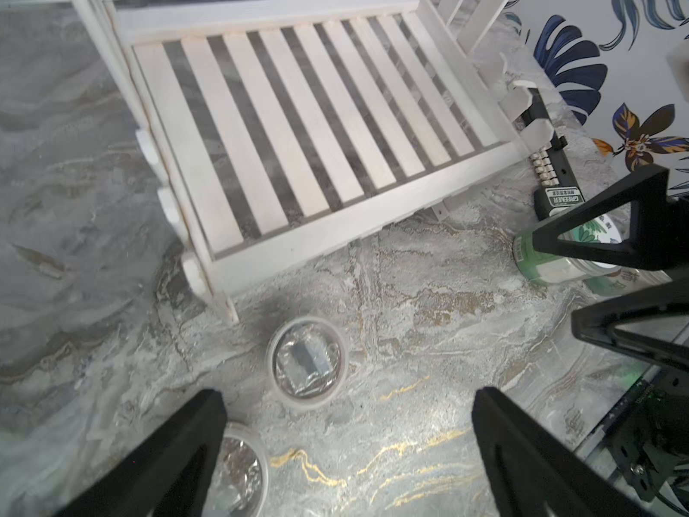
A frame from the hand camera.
For point (594, 105) versus the seed cups @ (240, 474), the deeper object is point (594, 105).
The 3D distance between point (513, 329) and the seed cups @ (240, 474) comes to 0.334m.
Looking through the camera, point (229, 387) is about 0.279m away.
Depth comparison of point (513, 329) and point (53, 335): the farther is point (513, 329).
In terms of distance to the camera, between point (268, 71) and point (663, 139) the larger belongs to point (663, 139).
In the real scene, point (663, 139) and point (268, 71) are separated by 0.694m, point to point.
